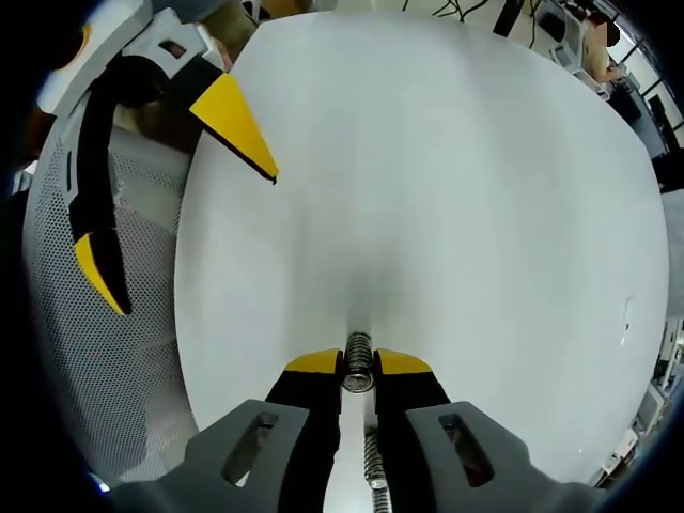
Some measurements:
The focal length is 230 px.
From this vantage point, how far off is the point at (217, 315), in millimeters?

149 millimeters

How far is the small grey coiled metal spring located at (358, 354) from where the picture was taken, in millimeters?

111 millimeters

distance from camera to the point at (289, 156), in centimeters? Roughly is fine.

16 centimeters

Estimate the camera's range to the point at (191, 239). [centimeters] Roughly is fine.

16 centimeters

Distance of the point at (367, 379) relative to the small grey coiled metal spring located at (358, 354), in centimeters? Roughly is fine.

2 centimeters

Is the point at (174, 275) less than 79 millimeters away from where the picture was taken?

Nope

